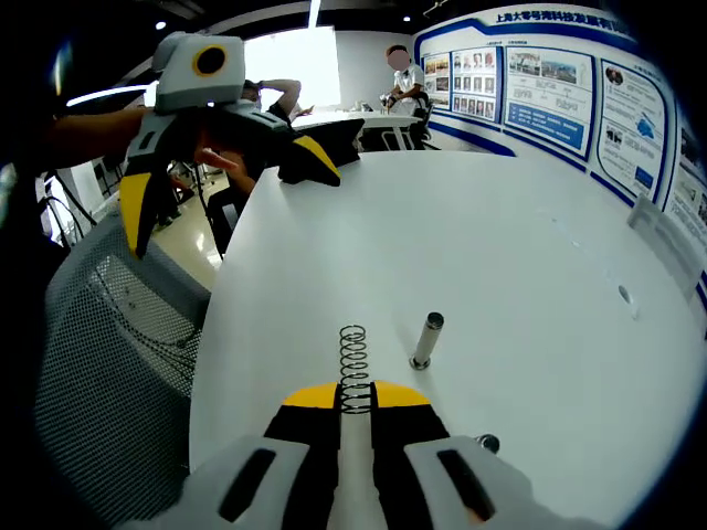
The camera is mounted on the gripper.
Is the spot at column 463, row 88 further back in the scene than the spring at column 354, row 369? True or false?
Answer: true
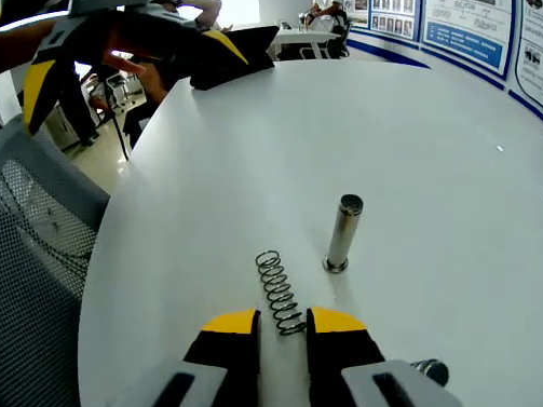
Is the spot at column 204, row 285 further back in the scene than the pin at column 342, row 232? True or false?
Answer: true
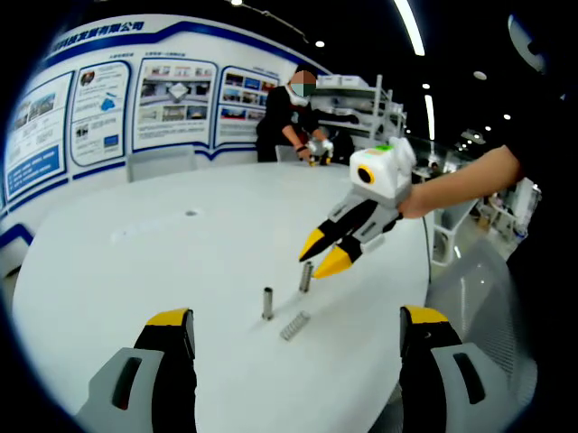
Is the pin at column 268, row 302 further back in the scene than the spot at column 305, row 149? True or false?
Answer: false
